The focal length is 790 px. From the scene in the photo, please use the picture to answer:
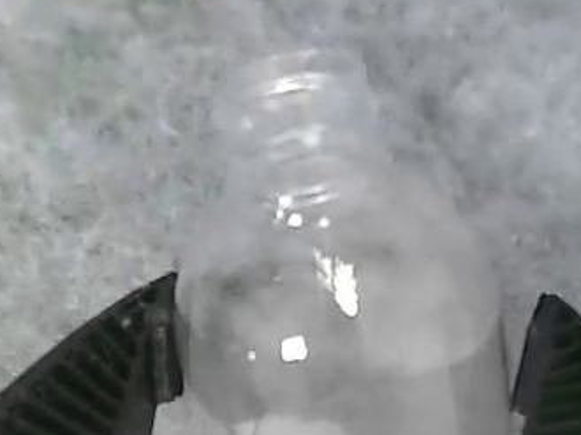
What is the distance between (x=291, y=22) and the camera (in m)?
0.11

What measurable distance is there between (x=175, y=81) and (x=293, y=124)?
0.060 feet

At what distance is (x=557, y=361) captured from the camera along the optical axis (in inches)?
4.30

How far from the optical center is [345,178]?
118 millimetres

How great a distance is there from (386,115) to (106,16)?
0.139 ft

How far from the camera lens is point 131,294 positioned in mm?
129

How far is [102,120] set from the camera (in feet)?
0.38

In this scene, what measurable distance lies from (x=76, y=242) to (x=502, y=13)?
2.86 inches

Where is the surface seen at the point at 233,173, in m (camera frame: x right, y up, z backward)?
(-0.009, 0.007, -0.120)

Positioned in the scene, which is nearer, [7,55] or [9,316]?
[7,55]

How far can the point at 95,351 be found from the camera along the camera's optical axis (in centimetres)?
11.0

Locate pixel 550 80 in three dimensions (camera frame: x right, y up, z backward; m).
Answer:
(0.037, 0.020, -0.114)

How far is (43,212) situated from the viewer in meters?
0.12

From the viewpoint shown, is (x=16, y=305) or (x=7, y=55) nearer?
(x=7, y=55)

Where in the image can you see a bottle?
(335, 265)

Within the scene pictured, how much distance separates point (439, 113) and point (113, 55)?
48 millimetres

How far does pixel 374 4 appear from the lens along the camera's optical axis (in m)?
0.11
